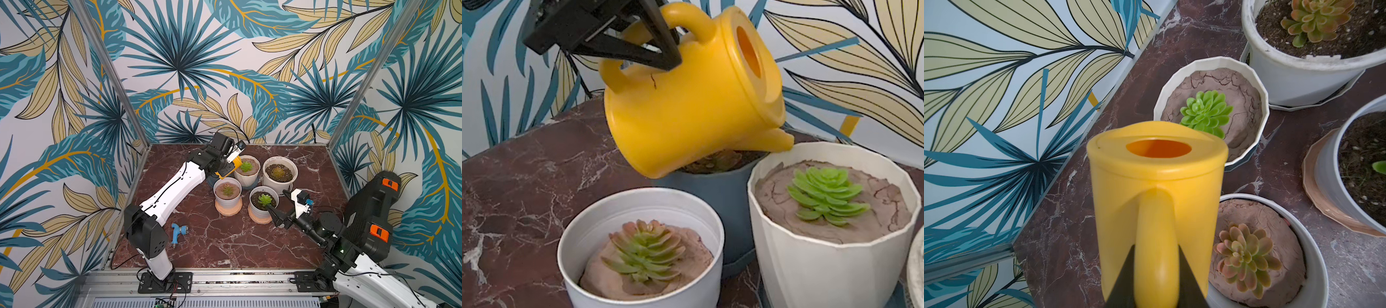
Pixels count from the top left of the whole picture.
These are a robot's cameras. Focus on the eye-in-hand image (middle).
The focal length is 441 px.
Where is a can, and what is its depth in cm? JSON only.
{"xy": [685, 98], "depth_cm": 32.1}
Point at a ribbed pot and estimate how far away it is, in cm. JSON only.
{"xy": [834, 281], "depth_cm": 32.8}
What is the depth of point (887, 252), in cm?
31.8
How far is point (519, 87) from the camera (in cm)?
83.2
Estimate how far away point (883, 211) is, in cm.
37.4
